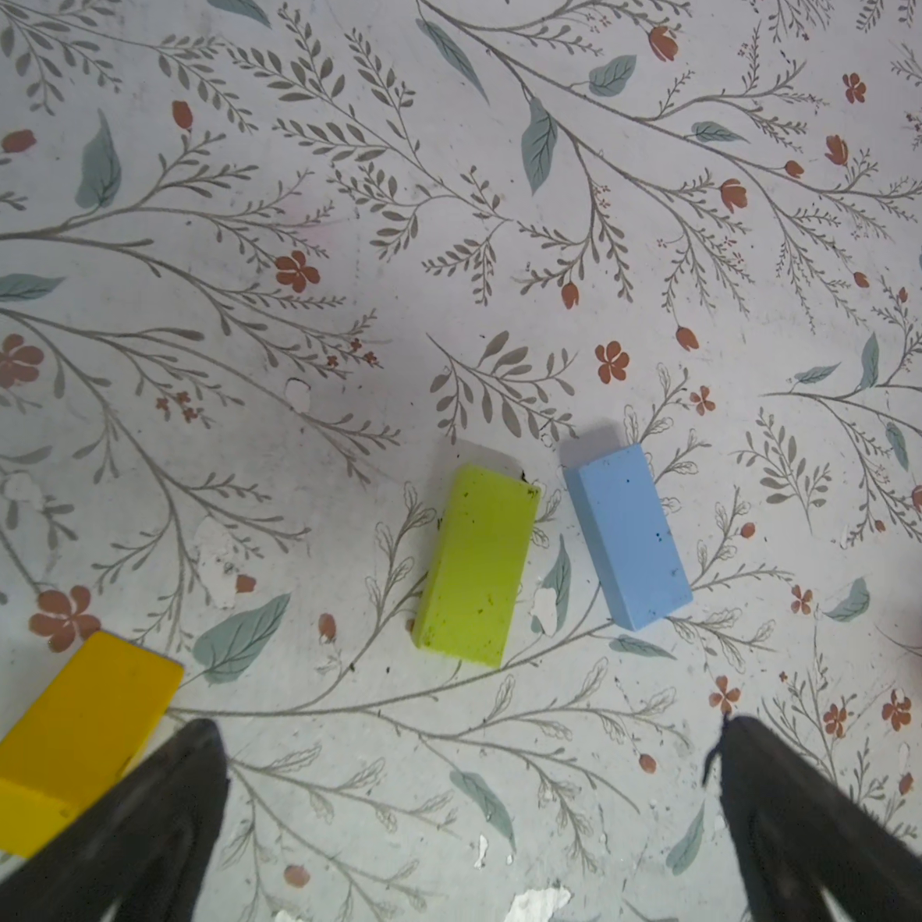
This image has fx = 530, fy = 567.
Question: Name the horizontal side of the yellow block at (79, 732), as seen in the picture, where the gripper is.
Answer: Right.

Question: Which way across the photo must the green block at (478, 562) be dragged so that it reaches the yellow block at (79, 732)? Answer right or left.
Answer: Left.

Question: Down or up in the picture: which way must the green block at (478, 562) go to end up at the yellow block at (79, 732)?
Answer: Down.

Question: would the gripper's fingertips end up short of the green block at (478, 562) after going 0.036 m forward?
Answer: Yes.

